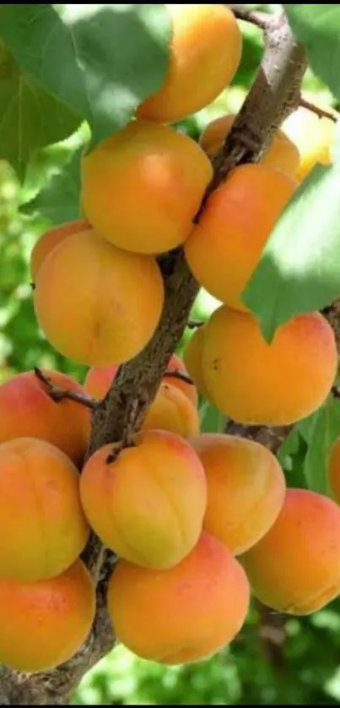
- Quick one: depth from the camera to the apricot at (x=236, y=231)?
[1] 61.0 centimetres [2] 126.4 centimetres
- 1
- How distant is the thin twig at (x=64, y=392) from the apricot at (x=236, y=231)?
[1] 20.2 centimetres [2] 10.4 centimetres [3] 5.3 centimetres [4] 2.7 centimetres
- 2
